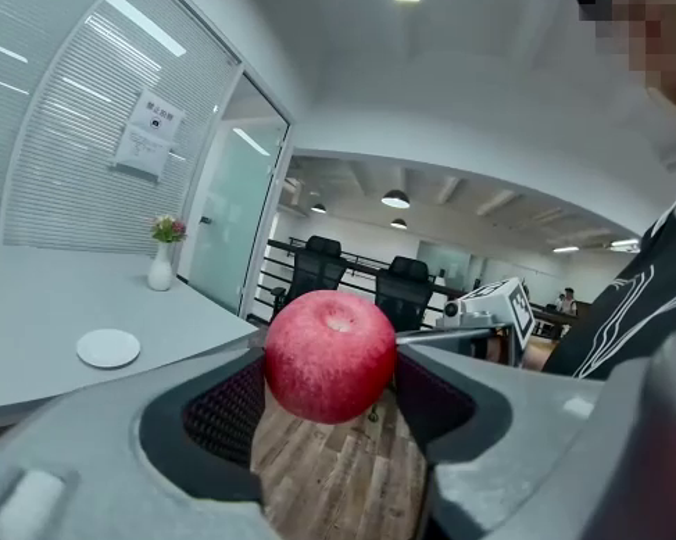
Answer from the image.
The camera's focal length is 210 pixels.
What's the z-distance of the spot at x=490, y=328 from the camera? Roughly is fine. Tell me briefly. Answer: 18 cm.
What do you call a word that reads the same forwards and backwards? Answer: It is called a palindrome.
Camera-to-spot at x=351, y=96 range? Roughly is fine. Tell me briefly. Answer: The spot at x=351, y=96 sits about 207 cm away.
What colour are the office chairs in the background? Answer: Black.
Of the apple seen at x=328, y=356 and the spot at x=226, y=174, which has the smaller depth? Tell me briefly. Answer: Going with the apple seen at x=328, y=356.
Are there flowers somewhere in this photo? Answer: Yes, in a vase.
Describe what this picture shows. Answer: A gripper holds a red apple in an office, with a white table to the left bearing a plate and a vase of flowers, and black chairs in the background.
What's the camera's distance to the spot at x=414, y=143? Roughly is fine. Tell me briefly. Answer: I'd estimate 187 cm.
